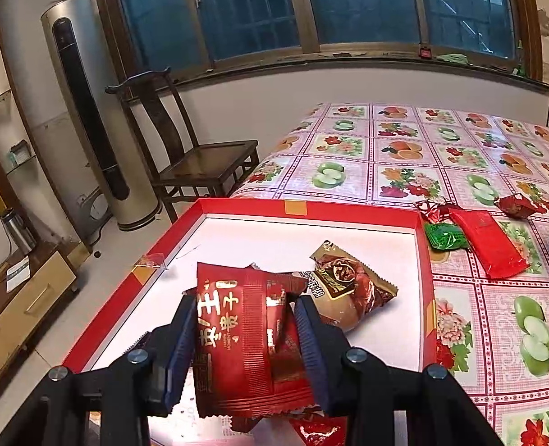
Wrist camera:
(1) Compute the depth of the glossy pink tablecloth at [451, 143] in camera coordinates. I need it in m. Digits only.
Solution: 0.471
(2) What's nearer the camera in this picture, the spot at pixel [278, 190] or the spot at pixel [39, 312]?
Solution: spot at pixel [278, 190]
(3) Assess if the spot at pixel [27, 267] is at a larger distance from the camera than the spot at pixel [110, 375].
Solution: Yes.
